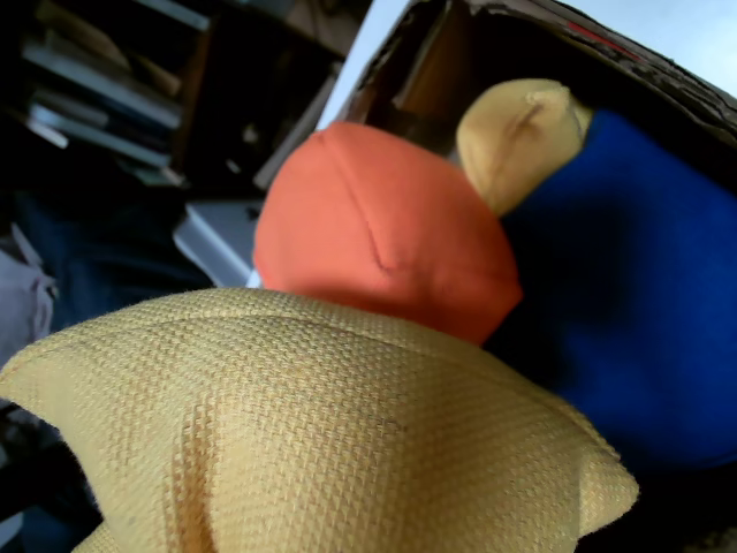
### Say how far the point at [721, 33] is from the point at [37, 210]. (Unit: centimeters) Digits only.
67

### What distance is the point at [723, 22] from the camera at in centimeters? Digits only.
14

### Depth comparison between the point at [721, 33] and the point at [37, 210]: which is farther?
point at [37, 210]

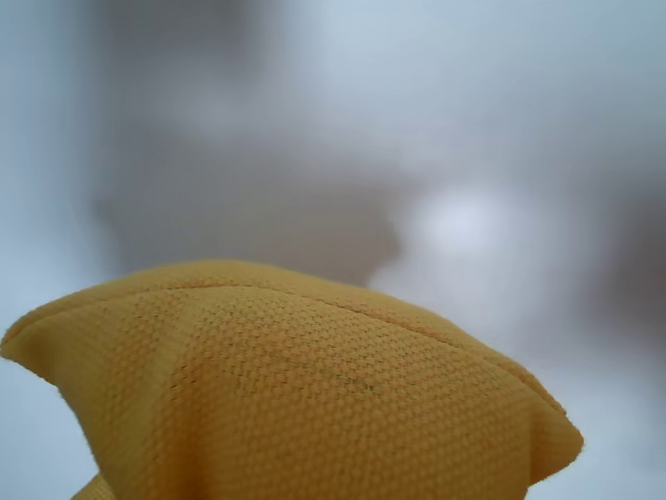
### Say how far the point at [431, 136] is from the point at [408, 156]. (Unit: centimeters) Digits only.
1

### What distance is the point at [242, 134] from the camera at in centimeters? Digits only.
12

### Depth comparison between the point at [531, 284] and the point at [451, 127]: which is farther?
point at [531, 284]

